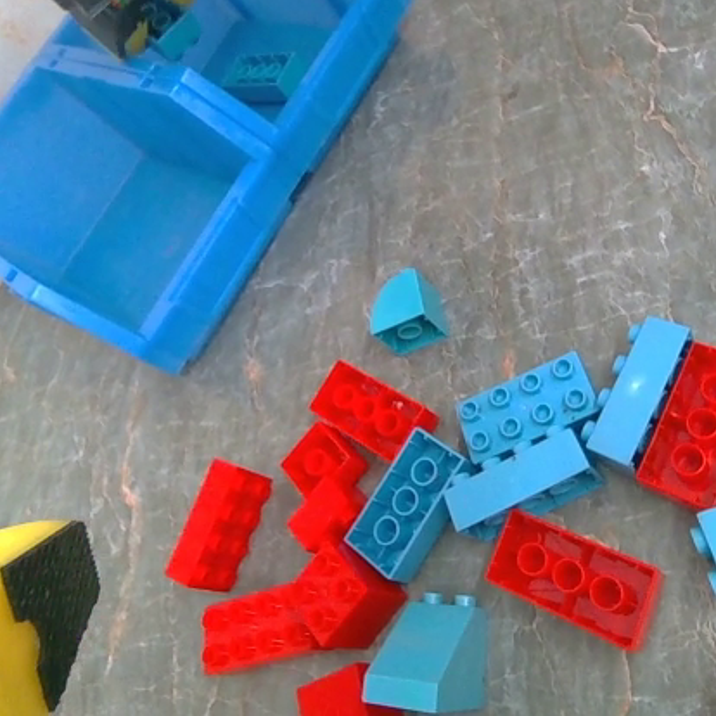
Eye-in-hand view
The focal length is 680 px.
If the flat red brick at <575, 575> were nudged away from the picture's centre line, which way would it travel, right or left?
right
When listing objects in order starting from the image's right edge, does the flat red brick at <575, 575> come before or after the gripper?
before
